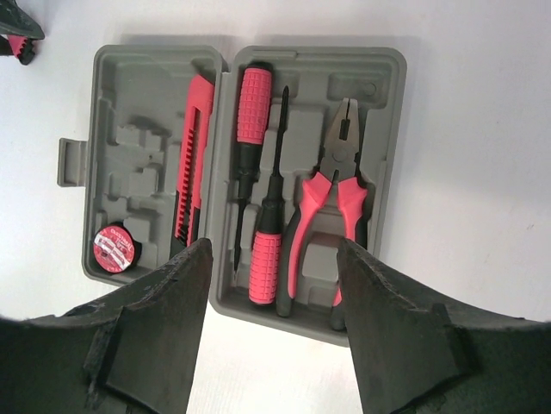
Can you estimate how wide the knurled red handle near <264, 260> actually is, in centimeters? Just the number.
2
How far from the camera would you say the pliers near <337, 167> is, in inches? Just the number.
9
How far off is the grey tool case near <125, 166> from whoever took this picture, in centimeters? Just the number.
30
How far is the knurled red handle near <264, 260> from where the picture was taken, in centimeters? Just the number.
25
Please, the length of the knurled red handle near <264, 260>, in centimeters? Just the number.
5
